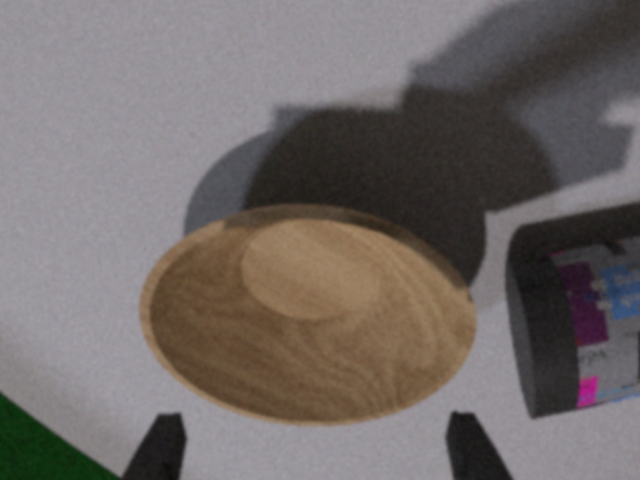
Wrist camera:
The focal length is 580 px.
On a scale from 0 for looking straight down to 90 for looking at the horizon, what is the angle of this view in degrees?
42
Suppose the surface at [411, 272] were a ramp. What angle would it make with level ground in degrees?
47
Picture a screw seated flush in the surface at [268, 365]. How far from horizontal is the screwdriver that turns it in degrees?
42
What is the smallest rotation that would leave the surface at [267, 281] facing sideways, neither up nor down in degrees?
90
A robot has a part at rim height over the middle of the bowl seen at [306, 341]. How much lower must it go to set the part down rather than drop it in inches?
1.2
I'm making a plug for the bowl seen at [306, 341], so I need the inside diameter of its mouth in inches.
4.0
